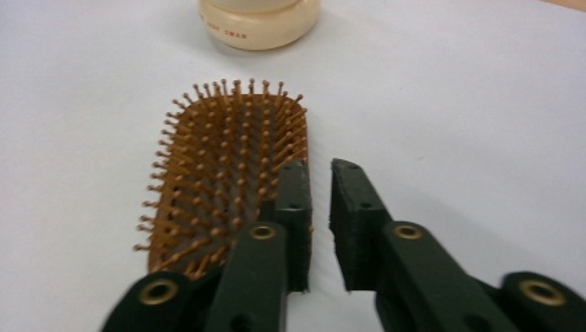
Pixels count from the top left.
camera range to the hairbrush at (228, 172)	0.178 m
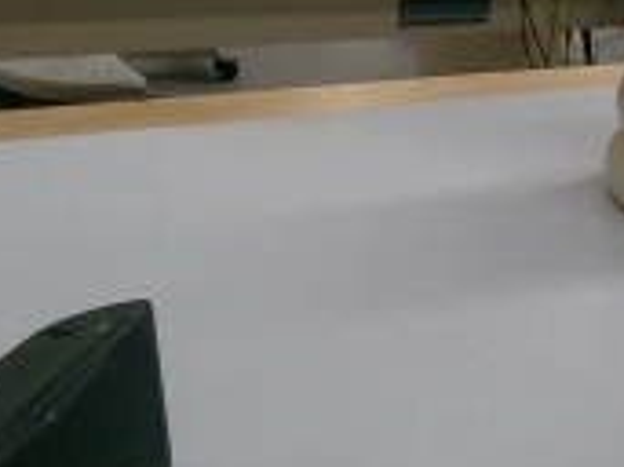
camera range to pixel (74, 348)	0.084 m
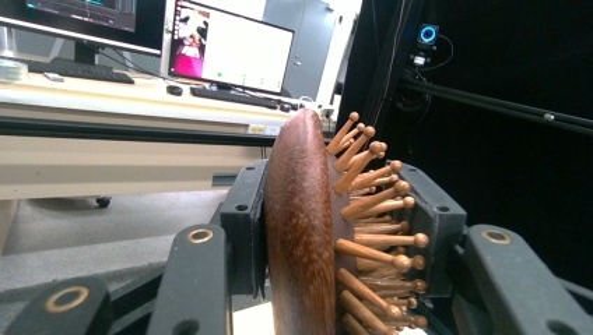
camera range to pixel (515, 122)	1.025 m
